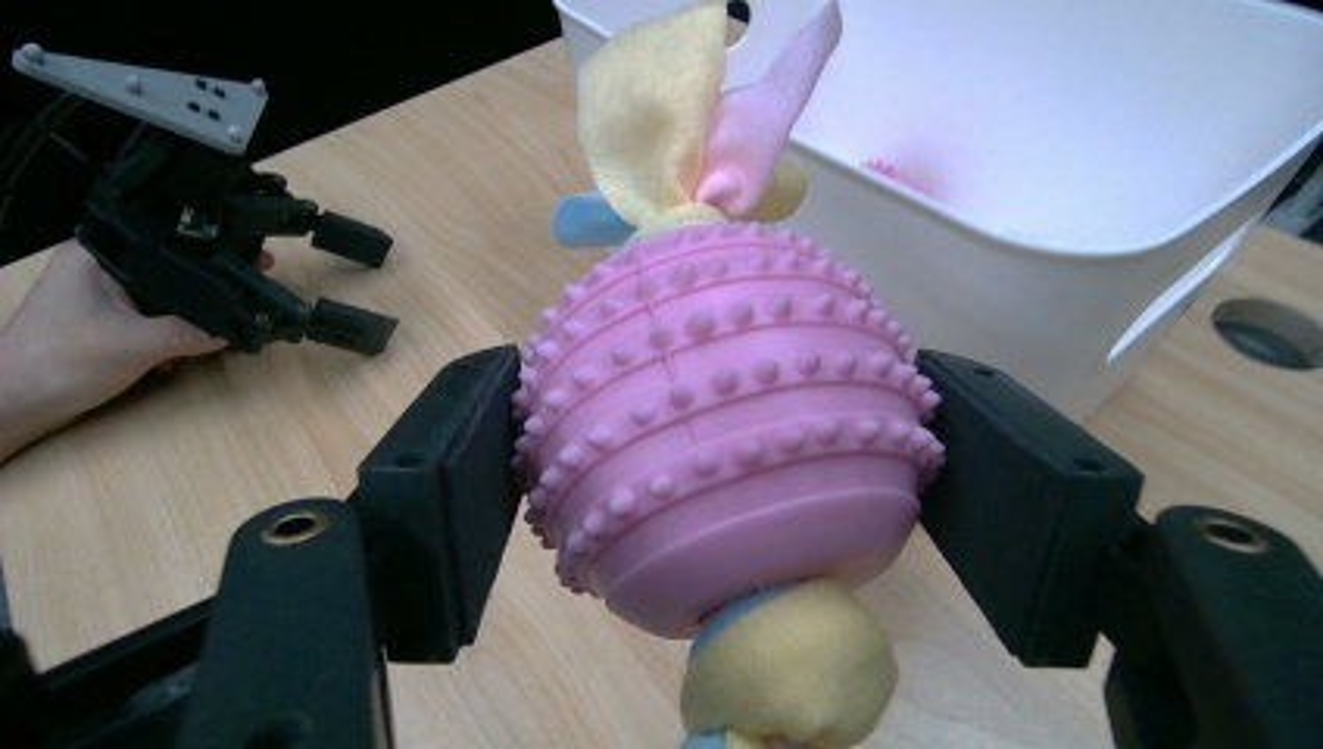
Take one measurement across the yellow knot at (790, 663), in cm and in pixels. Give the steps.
Actual size: about 2.4 cm
Edges: (688, 663), (897, 663)
Apparent size = 897 - 688 = 209 px
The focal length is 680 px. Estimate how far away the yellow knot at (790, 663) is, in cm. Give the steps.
Distance = focal length * actual size / apparent size = 680 * 2.4 / 209 = 7.8 cm
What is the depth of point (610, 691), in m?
0.242
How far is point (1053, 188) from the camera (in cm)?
32.3
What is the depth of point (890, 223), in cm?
18.5
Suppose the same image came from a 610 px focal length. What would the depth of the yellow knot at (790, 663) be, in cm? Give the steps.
Distance = focal length * actual size / apparent size = 610 * 2.4 / 209 = 7.0 cm
